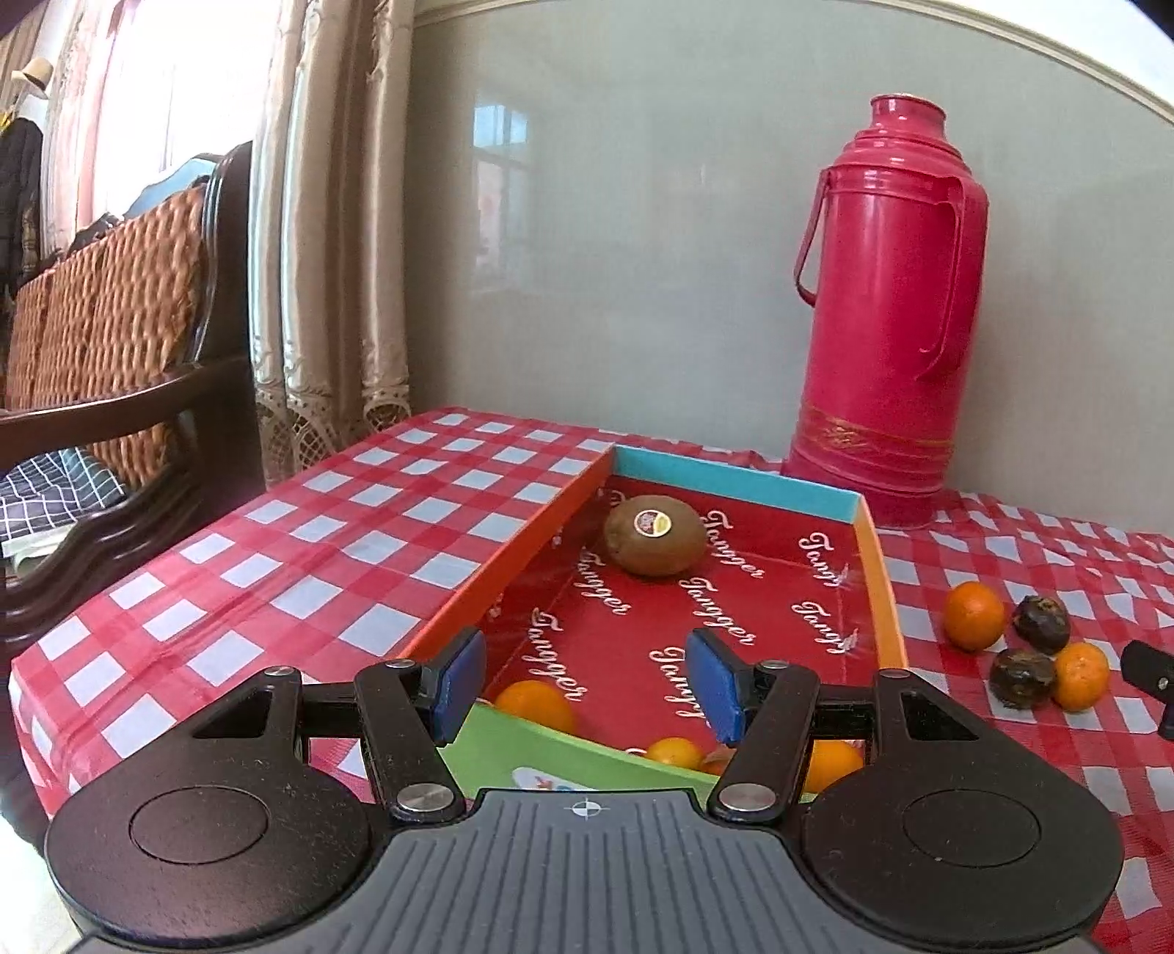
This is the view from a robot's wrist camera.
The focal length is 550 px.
I need the width of the kiwi at 654,534. Answer: 5.9 centimeters.
i need the depth for the red-and-white checked cloth at 332,568 Answer: 31.3 centimeters.
